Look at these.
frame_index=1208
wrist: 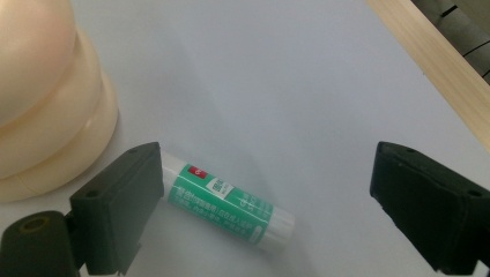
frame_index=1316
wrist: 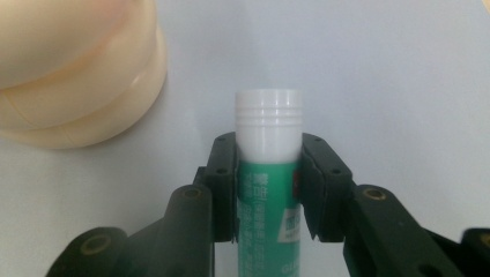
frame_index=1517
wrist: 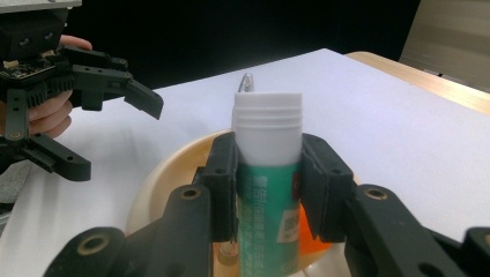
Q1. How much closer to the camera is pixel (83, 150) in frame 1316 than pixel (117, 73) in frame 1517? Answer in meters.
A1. 0.094 m

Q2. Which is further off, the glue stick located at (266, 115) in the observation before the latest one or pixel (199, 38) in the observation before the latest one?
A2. pixel (199, 38) in the observation before the latest one

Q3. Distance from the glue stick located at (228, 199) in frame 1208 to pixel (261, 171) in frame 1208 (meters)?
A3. 0.043 m

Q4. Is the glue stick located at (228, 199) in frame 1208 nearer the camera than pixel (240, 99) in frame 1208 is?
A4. yes

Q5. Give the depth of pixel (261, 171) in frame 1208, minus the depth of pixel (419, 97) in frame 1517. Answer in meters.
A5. -0.153 m

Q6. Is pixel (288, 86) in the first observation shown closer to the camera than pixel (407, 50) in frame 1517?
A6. yes

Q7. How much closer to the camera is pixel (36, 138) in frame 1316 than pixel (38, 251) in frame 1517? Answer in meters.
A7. 0.077 m

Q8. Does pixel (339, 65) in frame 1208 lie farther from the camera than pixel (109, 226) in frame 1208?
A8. yes

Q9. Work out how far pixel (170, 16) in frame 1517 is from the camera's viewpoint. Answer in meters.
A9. 0.690 m

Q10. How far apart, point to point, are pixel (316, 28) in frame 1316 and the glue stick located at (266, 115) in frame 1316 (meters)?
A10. 0.131 m

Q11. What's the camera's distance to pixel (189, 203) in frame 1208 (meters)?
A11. 0.138 m

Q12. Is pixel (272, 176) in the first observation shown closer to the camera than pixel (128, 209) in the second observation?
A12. no

